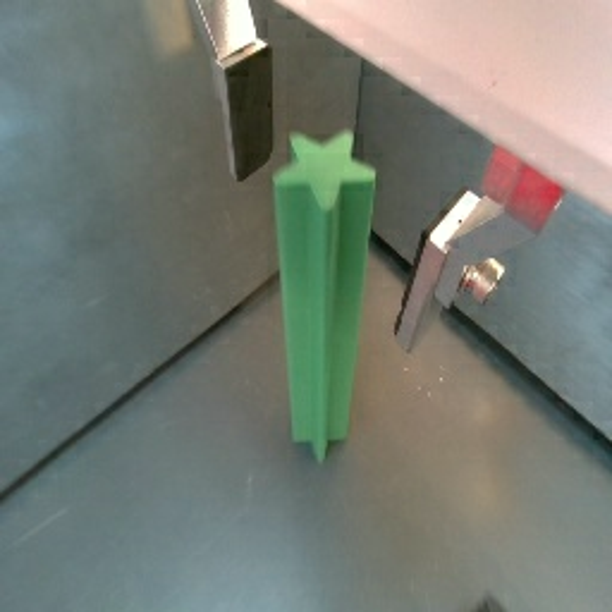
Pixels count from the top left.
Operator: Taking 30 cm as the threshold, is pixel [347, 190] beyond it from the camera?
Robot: no
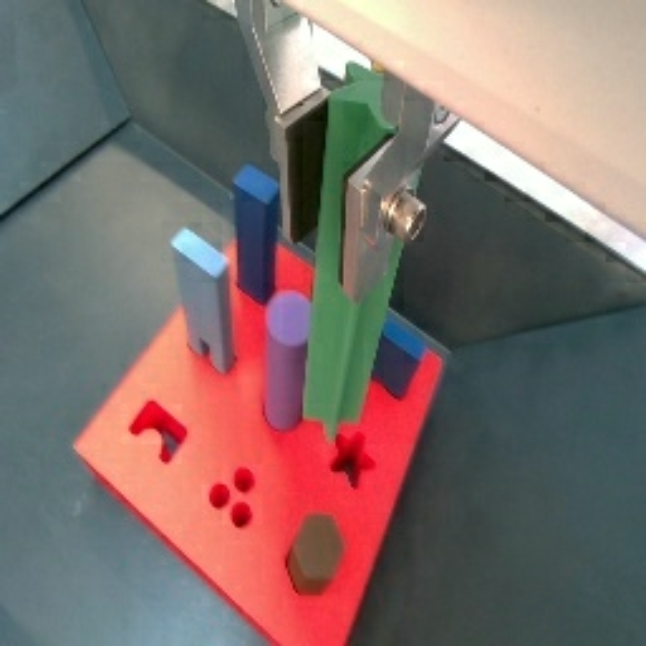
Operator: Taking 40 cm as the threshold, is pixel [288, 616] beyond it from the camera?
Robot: no
